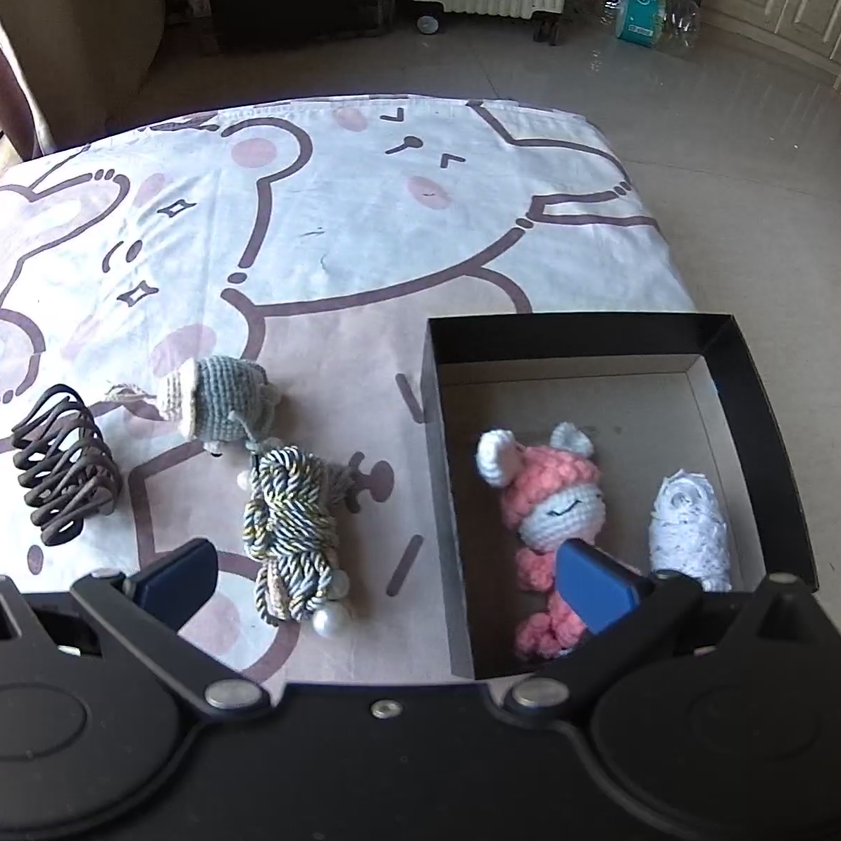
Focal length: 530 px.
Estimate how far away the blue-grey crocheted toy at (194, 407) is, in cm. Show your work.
Physical span ≈ 4.4 cm
Endpoints: (194, 359), (194, 438)
Apparent span = 438 - 359 = 79 px
Distance = focal length * physical span / apparent span = 530 * 4.4 / 79 = 29.5 cm
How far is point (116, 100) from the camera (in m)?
0.763
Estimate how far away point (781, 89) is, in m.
0.994
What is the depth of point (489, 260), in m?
0.378
